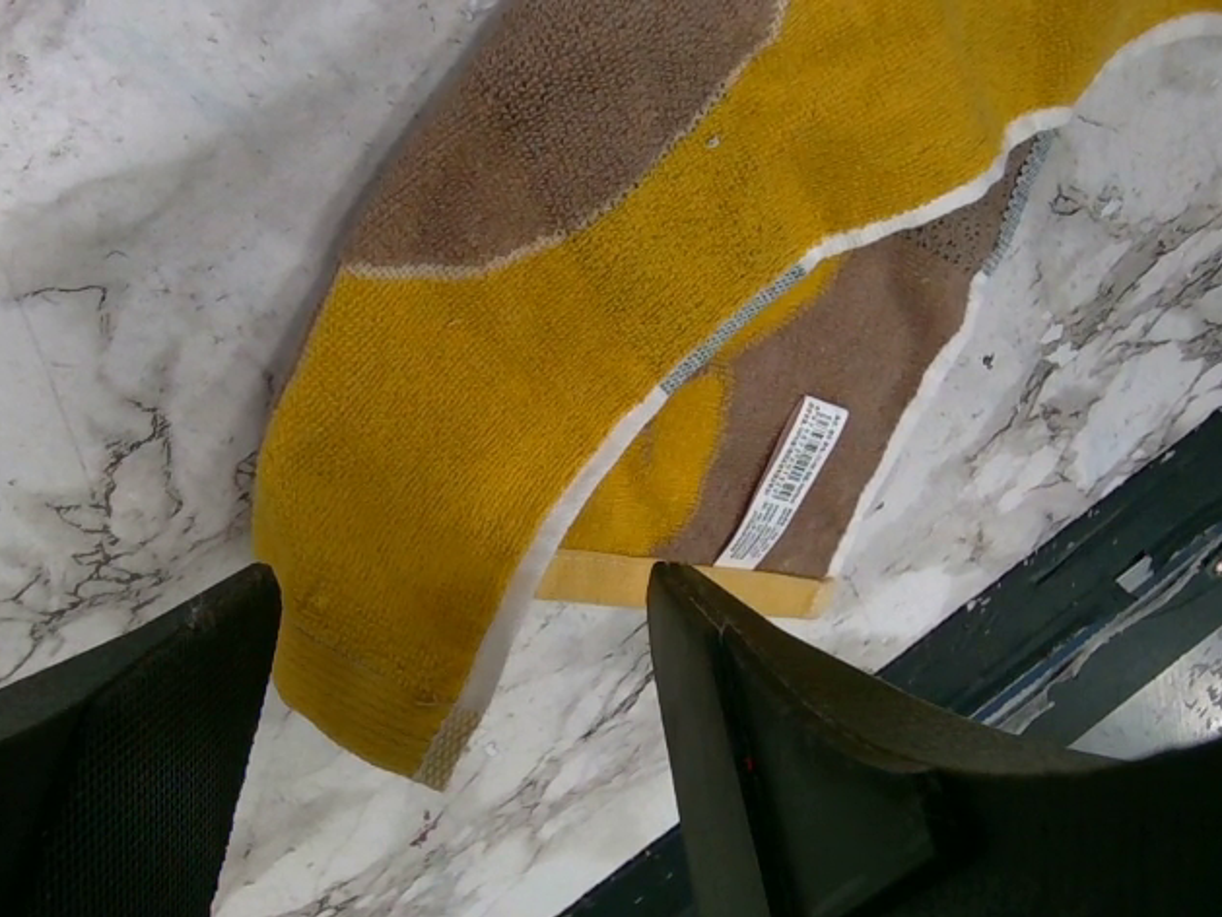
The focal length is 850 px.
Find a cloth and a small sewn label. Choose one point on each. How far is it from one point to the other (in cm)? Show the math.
Cloth: at (647, 253), depth ≈ 18.6 cm
Small sewn label: at (818, 422), depth ≈ 23.0 cm
Gap across the image ≈ 6.4 cm
Depth gap = 23.0 - 18.6 = 4.4 cm
Straight-line distance = √(gap across the image² + depth gap²) = √(6.4² + 4.4²) = 7.8 cm
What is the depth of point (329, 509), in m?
0.17
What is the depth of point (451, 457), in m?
0.18
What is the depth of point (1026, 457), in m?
0.28
